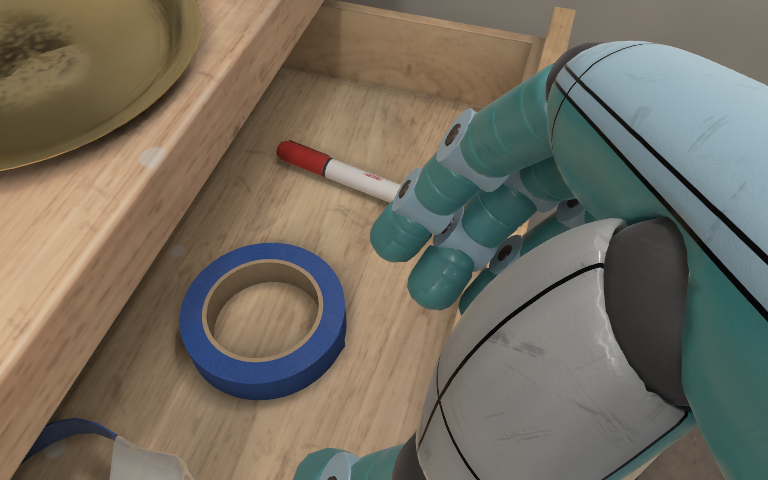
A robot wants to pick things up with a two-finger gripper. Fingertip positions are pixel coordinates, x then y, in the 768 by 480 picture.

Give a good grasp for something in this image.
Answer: [[293, 324], [306, 236]]

